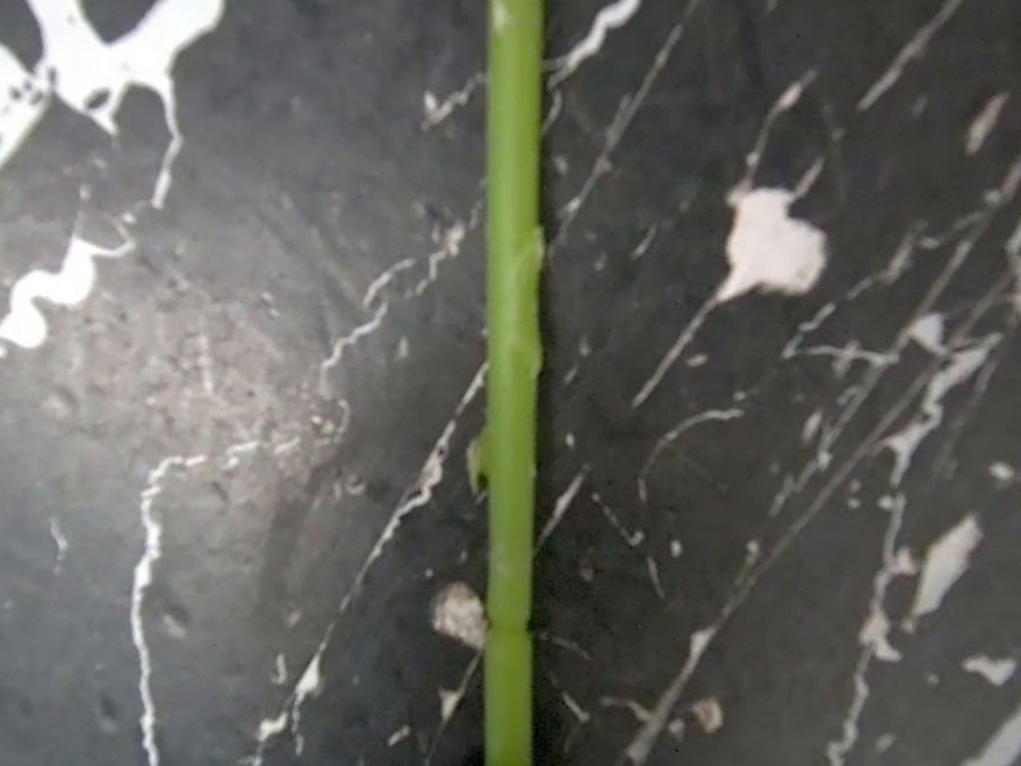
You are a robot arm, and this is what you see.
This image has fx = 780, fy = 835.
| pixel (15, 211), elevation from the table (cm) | 0.0 |
